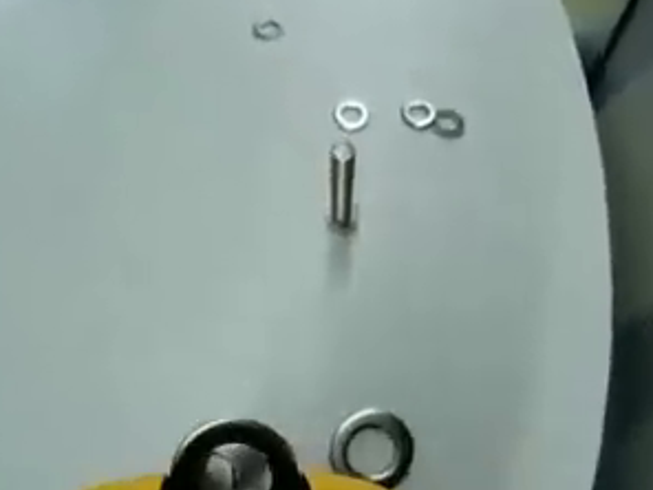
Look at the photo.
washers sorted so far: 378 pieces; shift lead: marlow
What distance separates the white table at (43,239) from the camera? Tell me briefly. Roughly 9.0in from the viewpoint.
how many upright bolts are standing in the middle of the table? there is one upright bolt.
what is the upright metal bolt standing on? a white table
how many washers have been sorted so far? 378 pieces
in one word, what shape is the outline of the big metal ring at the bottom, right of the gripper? round
